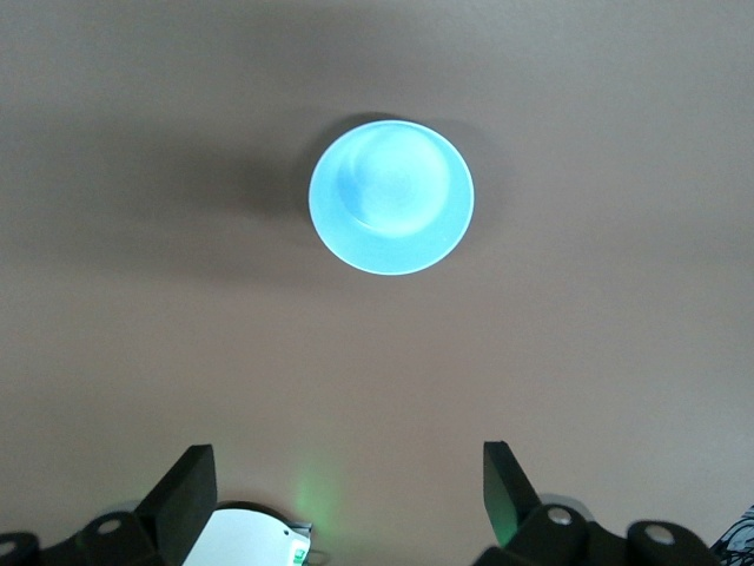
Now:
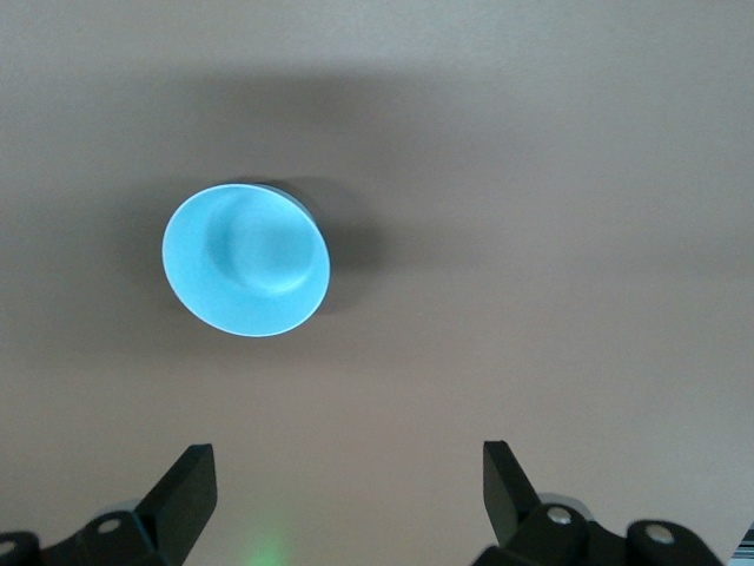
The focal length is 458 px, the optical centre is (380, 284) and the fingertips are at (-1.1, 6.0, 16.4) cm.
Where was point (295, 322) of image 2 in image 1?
[422, 264]
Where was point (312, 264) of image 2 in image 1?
[439, 210]
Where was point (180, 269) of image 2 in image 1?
[318, 198]
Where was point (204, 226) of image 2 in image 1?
[342, 159]
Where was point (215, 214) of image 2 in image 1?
[354, 147]
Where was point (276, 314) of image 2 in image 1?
[399, 254]
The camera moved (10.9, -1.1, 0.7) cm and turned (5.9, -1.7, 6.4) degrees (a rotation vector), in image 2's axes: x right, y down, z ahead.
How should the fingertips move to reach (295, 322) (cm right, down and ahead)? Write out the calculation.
Same point in image 1: (422, 264)
Lens distortion: small
Without the rotation = (422, 264) rotated by (-5.9, 1.7, -6.4) degrees = (436, 306)
Shift in x = 436 - 295 = 141 px
Pixels from centre = 436 - 380 = 56 px
Depth = (focal length × move right - pixels from centre × move ahead) / shift = (458 × 10.9 - 56 × 0.7) / 141 = (4992.2 - 39.2) / 141 = 4953 / 141 = 35.1 cm
Right of the camera = (x - centre x) × depth / focal length = (295 - 380) × 35.1 / 458 = -6.5 cm
Down from the camera = (y - centre y) × depth / focal length = (322 - 284) × 35.1 / 458 = 2.9 cm
From the fingertips = (right, down, depth) - fingertips = (-6.5, 2.9, 35.1) - (-1.1, 6.0, 16.4) = (-5.4, -3.1, 18.7) cm
Would closing now pinch that exact spot? no
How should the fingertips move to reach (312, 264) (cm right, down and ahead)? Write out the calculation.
Same point in image 1: (439, 210)
Lens distortion: small
Without the rotation = (439, 210) rotated by (-5.9, 1.7, -6.4) degrees = (446, 251)
Shift in x = 446 - 312 = 134 px
Pixels from centre = 446 - 380 = 66 px
Depth = (focal length × move right - pixels from centre × move ahead) / shift = (458 × 10.9 - 66 × 0.7) / 134 = (4992.2 - 46.2) / 134 = 4946 / 134 = 36.9 cm
Right of the camera = (x - centre x) × depth / focal length = (312 - 380) × 36.9 / 458 = -5.5 cm
Down from the camera = (y - centre y) × depth / focal length = (264 - 284) × 36.9 / 458 = -1.6 cm
From the fingertips = (right, down, depth) - fingertips = (-5.5, -1.6, 36.9) - (-1.1, 6.0, 16.4) = (-4.4, -7.6, 20.5) cm
Would closing now pinch that exact spot? no
